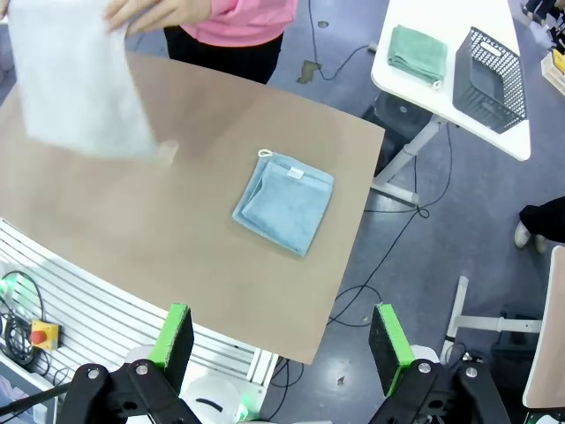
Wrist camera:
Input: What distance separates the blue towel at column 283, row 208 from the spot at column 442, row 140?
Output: roughly 1.58 m
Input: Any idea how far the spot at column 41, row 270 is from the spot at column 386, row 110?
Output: 1.46 m
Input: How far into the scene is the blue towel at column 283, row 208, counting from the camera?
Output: 0.68 m.
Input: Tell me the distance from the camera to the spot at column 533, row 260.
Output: The camera is 1.68 m from the spot at column 533, row 260.
